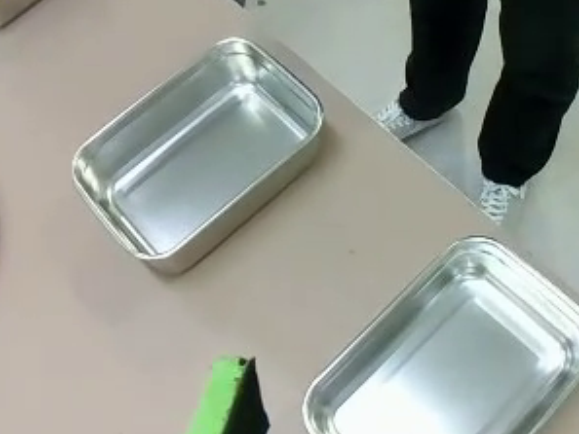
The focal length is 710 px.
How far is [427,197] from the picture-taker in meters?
0.550

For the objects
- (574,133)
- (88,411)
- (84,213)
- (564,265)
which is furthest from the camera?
(574,133)

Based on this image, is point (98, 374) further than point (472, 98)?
No

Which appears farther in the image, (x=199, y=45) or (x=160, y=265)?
(x=199, y=45)

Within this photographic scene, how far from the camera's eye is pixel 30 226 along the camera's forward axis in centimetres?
59.0

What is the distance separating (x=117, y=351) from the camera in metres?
0.533

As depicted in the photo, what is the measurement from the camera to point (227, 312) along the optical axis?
53.4 centimetres

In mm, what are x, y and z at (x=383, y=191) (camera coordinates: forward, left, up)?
(557, -74, 20)

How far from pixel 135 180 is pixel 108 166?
0.089ft

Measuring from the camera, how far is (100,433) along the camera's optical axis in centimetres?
50.7

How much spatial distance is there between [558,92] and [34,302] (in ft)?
3.039

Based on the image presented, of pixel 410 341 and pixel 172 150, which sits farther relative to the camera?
pixel 172 150

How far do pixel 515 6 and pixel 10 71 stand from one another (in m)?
0.702

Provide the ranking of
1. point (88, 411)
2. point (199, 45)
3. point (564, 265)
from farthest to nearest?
1. point (564, 265)
2. point (199, 45)
3. point (88, 411)

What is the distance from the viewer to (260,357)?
516 millimetres

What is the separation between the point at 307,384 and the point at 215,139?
0.222 meters

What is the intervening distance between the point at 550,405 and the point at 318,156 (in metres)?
0.272

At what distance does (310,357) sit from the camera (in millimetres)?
511

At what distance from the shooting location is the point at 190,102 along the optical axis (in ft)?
1.943

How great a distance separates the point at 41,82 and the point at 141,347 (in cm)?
28.8

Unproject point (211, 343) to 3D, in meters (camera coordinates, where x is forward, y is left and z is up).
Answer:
(0.526, 0.060, -0.095)

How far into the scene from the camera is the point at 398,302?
46.3cm

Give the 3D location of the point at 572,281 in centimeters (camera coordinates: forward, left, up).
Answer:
(140.1, -59.3, -14.2)
